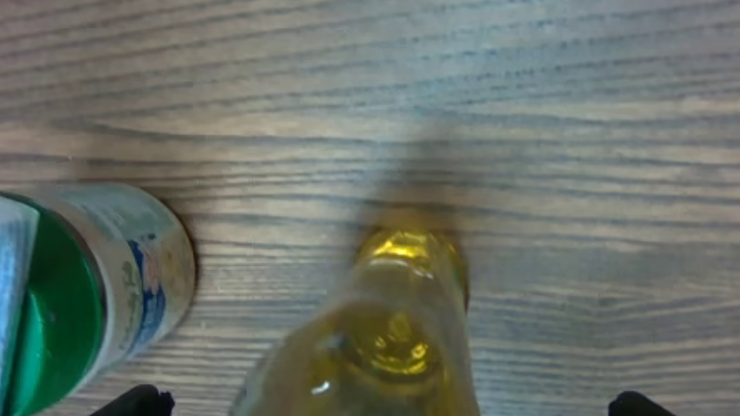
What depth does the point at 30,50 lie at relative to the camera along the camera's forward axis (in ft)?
0.72

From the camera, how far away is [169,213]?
0.21 metres

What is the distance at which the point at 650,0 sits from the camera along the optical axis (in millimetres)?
185

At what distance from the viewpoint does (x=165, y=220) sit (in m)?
0.21

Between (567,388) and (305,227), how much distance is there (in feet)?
0.39

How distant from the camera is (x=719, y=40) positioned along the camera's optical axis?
182 mm

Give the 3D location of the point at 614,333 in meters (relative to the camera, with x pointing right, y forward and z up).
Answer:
(0.092, 0.197, -0.047)

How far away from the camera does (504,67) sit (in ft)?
0.64

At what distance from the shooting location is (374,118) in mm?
203

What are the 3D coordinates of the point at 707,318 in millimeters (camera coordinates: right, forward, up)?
(125, 191, -41)

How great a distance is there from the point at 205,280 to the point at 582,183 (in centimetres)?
15.0

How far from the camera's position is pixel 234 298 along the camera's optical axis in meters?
0.22

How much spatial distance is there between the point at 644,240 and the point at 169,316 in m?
0.18

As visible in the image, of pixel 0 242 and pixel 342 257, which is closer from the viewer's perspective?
pixel 0 242

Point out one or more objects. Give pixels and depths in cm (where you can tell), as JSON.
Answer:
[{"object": "yellow bottle", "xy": [372, 371]}, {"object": "green-banded container", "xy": [94, 308], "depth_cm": 15.3}]

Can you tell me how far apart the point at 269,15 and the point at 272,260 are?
93 mm

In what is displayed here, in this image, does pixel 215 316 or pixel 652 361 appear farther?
pixel 215 316
